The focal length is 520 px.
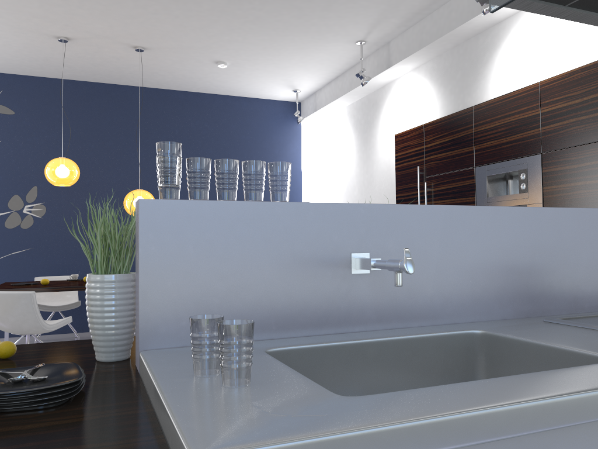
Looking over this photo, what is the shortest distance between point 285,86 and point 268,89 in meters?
0.27

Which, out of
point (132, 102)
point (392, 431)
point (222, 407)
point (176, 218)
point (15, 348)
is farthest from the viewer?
point (132, 102)

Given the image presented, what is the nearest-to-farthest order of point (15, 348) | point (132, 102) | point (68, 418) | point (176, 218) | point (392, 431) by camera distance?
point (392, 431) < point (68, 418) < point (176, 218) < point (15, 348) < point (132, 102)

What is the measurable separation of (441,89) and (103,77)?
14.9 feet

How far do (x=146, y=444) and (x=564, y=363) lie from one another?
3.41 feet

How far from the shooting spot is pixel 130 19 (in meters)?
5.30

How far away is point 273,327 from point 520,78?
4.02 metres

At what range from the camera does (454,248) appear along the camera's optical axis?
1.72 m

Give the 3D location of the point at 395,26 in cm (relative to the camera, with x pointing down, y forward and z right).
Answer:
(-213, 555, 104)

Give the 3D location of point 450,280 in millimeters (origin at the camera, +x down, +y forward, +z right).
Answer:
(184, 1706, 499)

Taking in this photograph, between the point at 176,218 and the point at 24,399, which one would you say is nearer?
the point at 24,399

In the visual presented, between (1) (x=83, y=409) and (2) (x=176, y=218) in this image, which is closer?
(1) (x=83, y=409)

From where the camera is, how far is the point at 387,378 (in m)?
1.48

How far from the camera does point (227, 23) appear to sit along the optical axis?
5.44 m

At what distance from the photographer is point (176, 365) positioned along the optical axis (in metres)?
1.16

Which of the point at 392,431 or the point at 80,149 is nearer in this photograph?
the point at 392,431

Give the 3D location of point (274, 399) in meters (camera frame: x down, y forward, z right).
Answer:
(0.30, 0.90, -0.04)

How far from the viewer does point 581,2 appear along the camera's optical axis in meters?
1.88

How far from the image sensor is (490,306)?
1.76m

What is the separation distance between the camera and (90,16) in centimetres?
524

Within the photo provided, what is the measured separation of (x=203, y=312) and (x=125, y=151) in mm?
6569

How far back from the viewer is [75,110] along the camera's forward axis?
721 centimetres

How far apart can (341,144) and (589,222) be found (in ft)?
19.6
